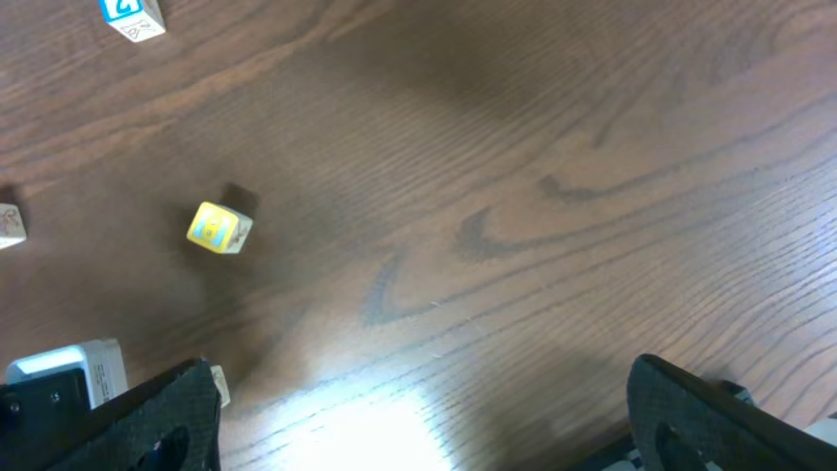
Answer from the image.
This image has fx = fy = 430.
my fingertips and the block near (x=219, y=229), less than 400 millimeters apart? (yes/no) Yes.
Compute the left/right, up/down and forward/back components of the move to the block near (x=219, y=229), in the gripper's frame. 143 millimeters left, 53 millimeters down and 207 millimeters forward.
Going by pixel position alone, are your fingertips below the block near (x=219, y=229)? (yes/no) Yes.
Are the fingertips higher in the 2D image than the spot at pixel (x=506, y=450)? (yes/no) Yes.
